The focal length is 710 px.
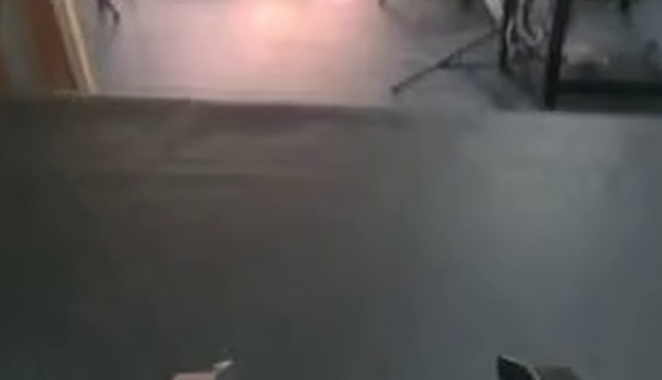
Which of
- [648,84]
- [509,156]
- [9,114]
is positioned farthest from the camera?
[648,84]

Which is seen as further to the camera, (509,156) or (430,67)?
(430,67)

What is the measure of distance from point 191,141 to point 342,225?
15.4 centimetres

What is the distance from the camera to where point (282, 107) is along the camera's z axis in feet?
1.796

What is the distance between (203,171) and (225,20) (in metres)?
2.911

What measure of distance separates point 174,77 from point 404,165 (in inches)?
93.26

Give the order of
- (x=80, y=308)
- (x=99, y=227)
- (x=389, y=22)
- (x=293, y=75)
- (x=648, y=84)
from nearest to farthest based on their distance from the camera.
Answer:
(x=80, y=308), (x=99, y=227), (x=648, y=84), (x=293, y=75), (x=389, y=22)

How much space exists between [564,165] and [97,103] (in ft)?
1.182

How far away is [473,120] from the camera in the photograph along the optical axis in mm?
519

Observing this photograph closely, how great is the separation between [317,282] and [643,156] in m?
0.245

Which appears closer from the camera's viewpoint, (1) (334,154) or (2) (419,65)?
(1) (334,154)

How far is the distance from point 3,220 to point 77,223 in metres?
0.049

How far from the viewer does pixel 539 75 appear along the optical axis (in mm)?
2450

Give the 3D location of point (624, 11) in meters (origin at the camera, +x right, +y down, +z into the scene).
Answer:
(1.259, -0.763, 3.026)

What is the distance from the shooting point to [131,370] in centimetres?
32.4

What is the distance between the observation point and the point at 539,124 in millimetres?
512

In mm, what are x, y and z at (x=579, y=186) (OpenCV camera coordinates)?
(155, -2, 439)

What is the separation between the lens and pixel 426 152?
0.481m

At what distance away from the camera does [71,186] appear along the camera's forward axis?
1.526 ft

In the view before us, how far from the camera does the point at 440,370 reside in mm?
315

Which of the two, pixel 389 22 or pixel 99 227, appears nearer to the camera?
pixel 99 227

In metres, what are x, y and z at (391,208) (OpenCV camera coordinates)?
(0.037, 0.011, 0.427)

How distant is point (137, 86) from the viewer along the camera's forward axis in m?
2.669
